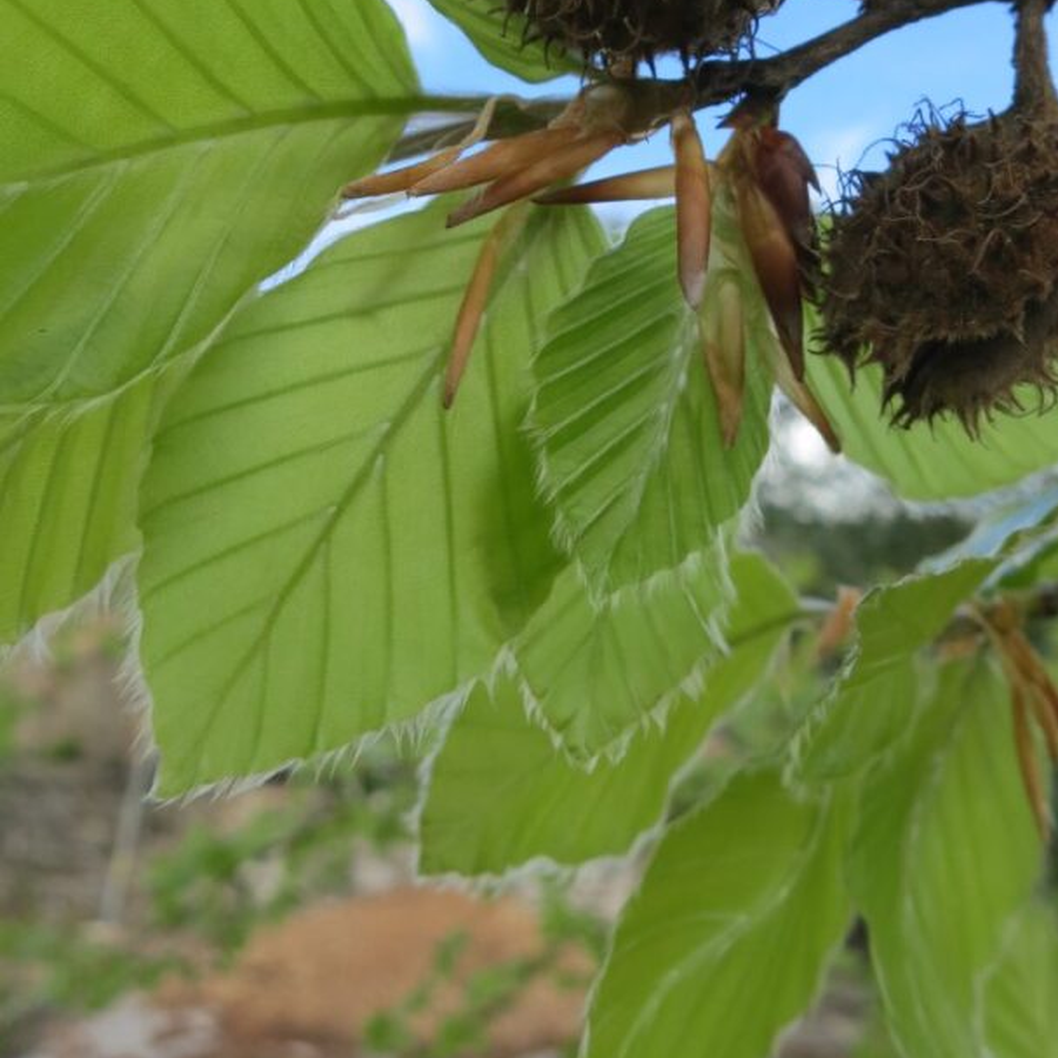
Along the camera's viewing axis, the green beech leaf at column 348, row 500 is 157 millimetres out.
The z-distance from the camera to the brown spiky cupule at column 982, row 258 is 154 millimetres.
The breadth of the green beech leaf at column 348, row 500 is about 28 millimetres.
